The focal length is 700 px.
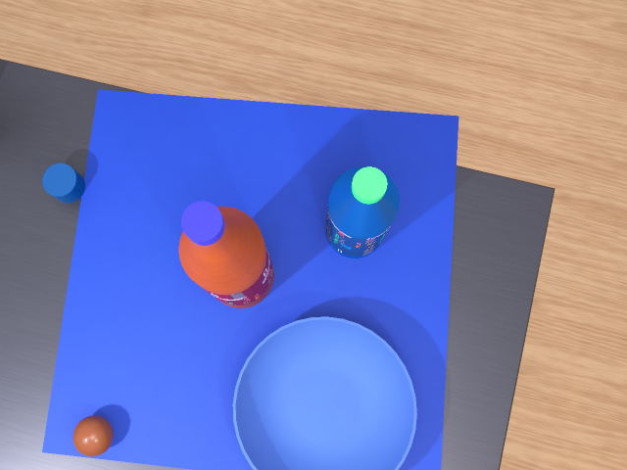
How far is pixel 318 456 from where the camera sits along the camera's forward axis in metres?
0.754

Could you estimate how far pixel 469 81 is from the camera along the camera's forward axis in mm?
1845

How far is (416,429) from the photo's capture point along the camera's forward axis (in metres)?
0.766

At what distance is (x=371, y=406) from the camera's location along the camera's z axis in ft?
2.507

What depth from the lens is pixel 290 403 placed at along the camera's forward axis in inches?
30.13

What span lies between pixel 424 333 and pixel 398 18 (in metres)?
1.296

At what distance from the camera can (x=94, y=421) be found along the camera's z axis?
2.394 ft

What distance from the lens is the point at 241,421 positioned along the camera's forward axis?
2.396 ft

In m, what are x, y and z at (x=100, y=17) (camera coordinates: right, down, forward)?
(-0.585, -0.599, 1.875)

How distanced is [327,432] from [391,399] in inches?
3.08

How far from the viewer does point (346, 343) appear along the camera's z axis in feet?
2.506

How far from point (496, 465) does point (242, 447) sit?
273mm

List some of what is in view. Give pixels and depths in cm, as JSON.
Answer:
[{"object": "bowl", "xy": [324, 402], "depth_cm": 76.6}, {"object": "cylinder", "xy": [64, 182], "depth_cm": 78.0}, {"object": "bottle", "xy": [225, 255], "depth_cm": 56.3}, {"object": "ball", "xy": [93, 436], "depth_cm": 72.0}]

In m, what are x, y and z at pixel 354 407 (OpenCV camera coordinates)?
(0.044, 0.189, 0.765)
